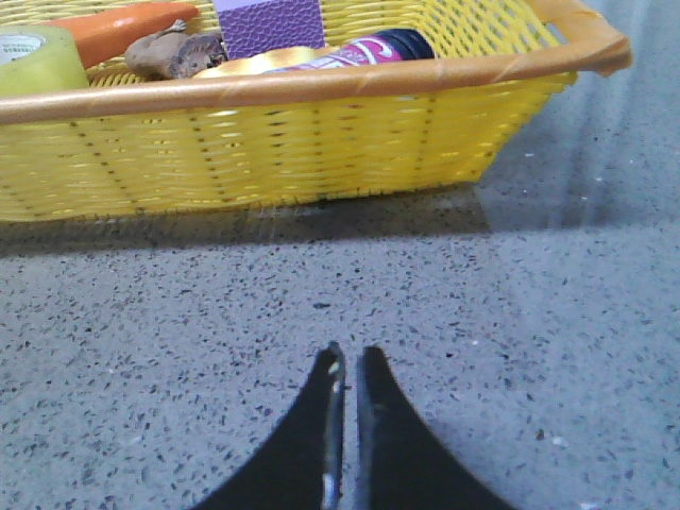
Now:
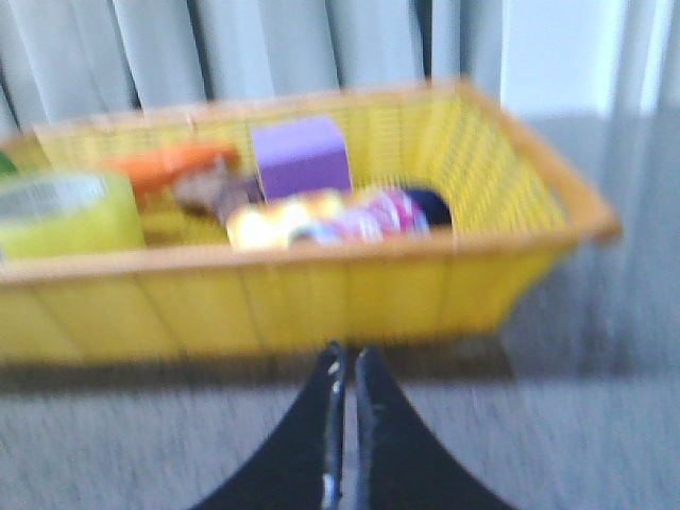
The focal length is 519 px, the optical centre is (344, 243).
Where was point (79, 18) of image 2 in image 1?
out of view
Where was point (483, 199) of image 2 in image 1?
[470, 44]
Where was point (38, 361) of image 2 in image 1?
out of view
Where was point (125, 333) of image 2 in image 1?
[73, 187]
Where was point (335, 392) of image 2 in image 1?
on the gripper
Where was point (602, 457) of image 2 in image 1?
[583, 297]
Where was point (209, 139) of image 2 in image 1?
out of view
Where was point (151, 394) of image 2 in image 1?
[109, 253]
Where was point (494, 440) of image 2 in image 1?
[471, 285]
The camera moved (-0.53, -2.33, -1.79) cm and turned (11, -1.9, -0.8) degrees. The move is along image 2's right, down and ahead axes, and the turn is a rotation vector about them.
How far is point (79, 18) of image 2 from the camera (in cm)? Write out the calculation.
In image 1: out of view, so can't triangulate
Estimated depth ≈ 56.3 cm
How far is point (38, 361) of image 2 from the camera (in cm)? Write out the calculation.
In image 1: out of view, so can't triangulate
Estimated depth ≈ 26.6 cm
